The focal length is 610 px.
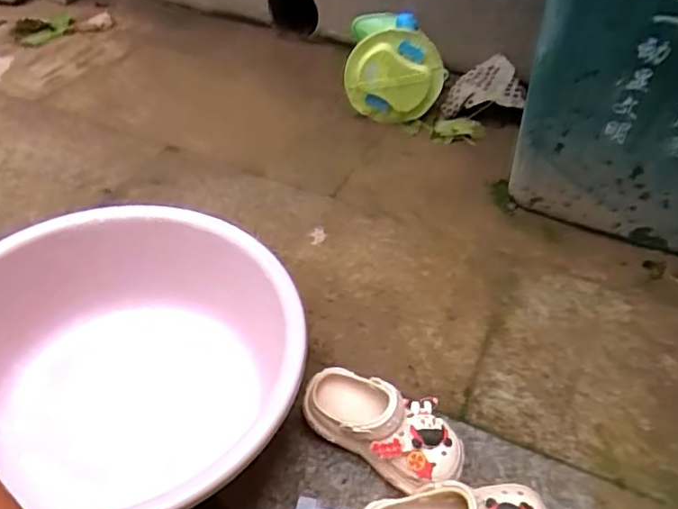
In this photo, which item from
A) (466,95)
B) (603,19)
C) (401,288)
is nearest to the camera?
(603,19)

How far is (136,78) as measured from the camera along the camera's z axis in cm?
116.4

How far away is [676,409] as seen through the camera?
69.4 centimetres

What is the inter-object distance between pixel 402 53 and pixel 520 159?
268mm

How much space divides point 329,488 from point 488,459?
0.171 metres

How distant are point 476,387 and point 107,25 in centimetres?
110.9

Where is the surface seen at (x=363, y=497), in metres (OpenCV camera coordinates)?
(0.025, 0.247, 0.614)

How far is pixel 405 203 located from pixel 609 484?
1.657 ft

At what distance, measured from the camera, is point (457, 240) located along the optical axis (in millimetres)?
895

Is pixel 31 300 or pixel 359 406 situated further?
pixel 31 300

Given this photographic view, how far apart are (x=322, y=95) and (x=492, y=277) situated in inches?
20.54

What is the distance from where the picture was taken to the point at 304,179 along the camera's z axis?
0.983 metres

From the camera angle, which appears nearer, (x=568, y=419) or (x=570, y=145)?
(x=568, y=419)

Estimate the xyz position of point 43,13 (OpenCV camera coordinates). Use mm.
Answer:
(-641, -524, 1311)

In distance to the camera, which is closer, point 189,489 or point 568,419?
point 189,489

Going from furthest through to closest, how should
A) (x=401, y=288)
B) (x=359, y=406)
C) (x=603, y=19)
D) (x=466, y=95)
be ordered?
(x=466, y=95) > (x=401, y=288) > (x=603, y=19) > (x=359, y=406)

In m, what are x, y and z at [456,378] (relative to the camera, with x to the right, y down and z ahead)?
(0.139, 0.147, 0.718)

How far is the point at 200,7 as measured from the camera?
1394 millimetres

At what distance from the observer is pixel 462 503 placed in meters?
0.552

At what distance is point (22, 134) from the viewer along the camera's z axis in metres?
1.040

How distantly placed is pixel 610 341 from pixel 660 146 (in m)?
0.250

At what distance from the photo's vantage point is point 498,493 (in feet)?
1.863

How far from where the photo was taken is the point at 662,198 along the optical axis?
0.809m
